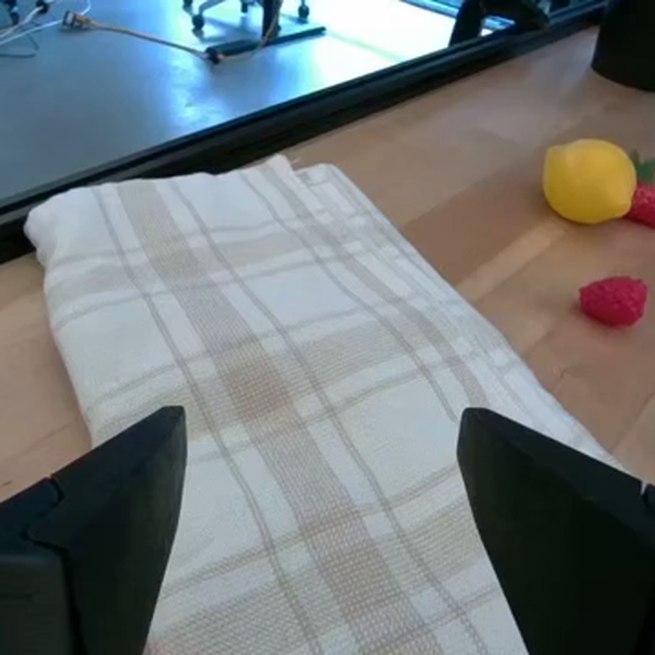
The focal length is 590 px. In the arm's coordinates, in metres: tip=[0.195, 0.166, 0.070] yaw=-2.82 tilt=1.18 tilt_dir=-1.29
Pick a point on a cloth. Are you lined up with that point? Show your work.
Cloth: pixel (277, 384)
Spot straight below the gripper: (274, 611)
Error right in the image ≈ 0.002 m
Error up in the image ≈ 0.081 m
Image right, in the arm's axes = (cos(yaw), sin(yaw)) = (cos(-2.82), sin(-2.82)) = (-0.949, -0.316)
Image up, in the arm's axes = (-sin(yaw), cos(yaw)) = (0.316, -0.949)
Move = error right * image right + error up * image up = 0.002 * (-0.949, -0.316) + 0.081 * (0.316, -0.949) = (0.024, -0.078) m
Goal = tip + move = (0.195, 0.166) + (0.024, -0.078) = (0.219, 0.088) m
Distance to move = sqrt(0.024^2 + (-0.078)^2) = 0.082 m
Lined up (within 0.02 m)? 0.082 >= 0.02, so no
